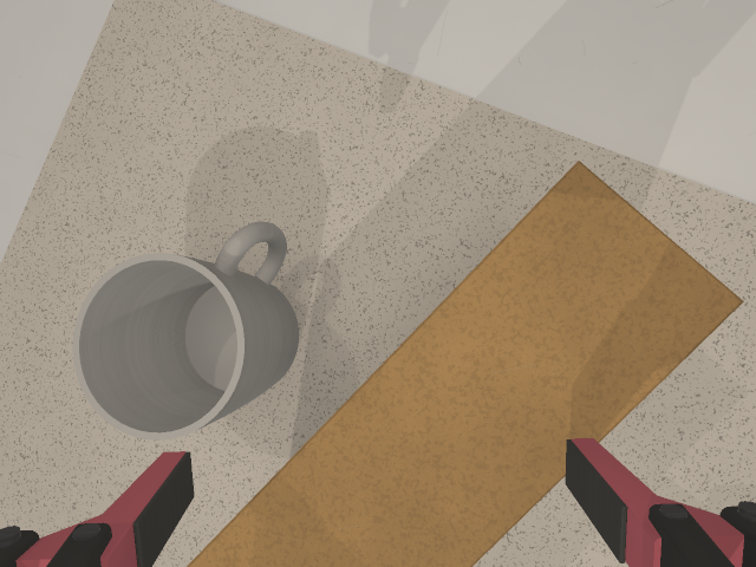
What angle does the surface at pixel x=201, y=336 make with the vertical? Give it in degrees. 90
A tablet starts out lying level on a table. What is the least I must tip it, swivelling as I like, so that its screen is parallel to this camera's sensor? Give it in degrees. 9
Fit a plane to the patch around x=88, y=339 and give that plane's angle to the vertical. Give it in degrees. 0
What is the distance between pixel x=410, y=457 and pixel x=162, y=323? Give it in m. 0.19
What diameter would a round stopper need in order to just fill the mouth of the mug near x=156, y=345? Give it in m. 0.07
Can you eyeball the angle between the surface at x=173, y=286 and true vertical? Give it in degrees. 3
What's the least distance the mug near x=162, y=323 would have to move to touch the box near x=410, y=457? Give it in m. 0.04
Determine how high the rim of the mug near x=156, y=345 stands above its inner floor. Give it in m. 0.08
